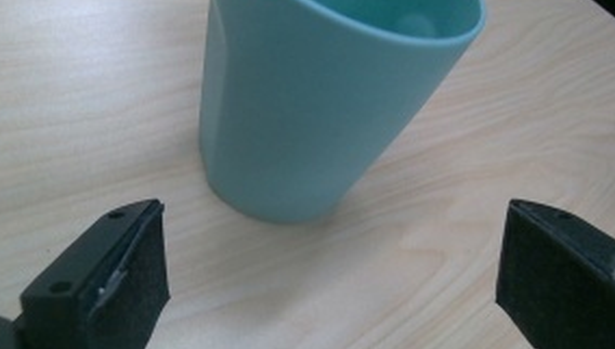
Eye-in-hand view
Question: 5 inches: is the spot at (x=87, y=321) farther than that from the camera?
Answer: no

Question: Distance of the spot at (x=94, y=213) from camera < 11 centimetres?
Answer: no

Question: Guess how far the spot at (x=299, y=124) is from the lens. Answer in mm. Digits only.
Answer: 147

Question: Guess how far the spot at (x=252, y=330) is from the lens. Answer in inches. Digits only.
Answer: 6.5

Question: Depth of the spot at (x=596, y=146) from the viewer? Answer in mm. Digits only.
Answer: 335

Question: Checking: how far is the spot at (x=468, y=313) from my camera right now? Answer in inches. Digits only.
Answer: 8.0

